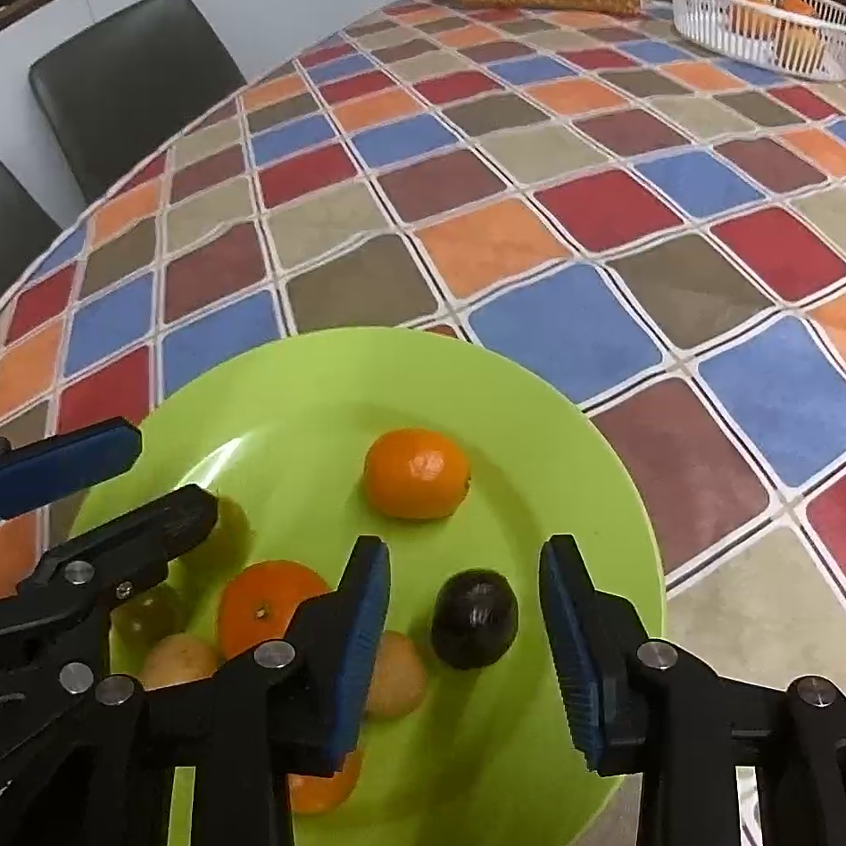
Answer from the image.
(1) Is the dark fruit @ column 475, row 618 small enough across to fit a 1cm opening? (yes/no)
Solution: no
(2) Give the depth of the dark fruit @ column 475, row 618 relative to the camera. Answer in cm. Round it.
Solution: 14cm
